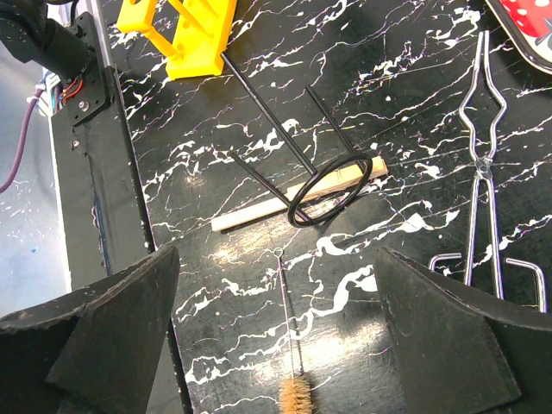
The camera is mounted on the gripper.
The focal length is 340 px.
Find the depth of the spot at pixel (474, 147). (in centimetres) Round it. 28 cm
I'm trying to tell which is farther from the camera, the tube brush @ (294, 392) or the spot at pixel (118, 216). the spot at pixel (118, 216)
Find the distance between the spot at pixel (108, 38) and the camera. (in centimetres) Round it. 51 cm
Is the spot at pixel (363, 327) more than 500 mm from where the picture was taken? no
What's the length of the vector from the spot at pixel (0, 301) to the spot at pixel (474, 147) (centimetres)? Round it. 59 cm
